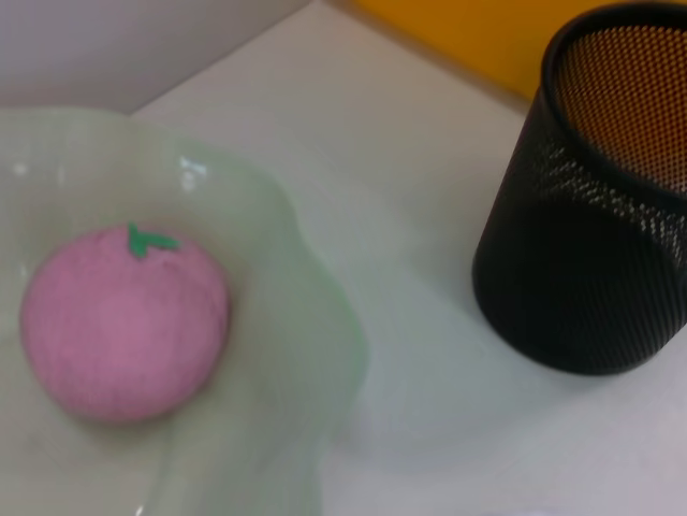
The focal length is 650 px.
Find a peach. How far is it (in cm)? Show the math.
Position in the image: (123, 320)
Edge pixels: (125, 225), (125, 423)
Span in pixels = 423 - 225 = 198 px
Physical span ~ 6.2 cm
Depth = focal length * physical span / span in pixels = 650 * 6.2 / 198 = 20.4 cm
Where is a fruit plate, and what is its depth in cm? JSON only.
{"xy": [194, 173], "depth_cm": 23.7}
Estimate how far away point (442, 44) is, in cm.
33.7
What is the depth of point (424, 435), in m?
0.231
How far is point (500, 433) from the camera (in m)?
0.233
